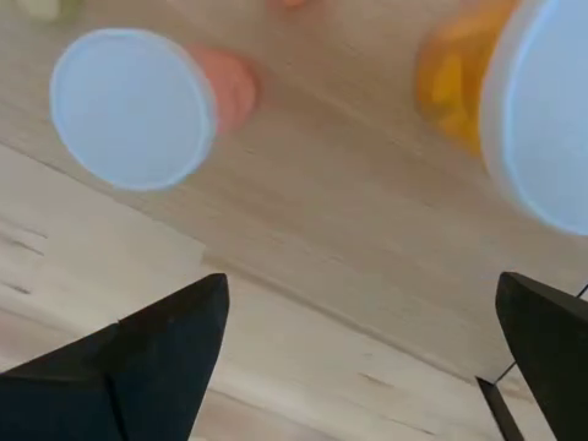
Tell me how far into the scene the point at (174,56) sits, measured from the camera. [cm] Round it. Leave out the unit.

8

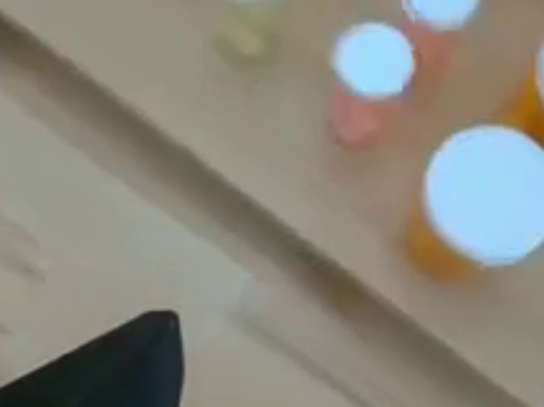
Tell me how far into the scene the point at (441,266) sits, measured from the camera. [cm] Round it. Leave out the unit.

30

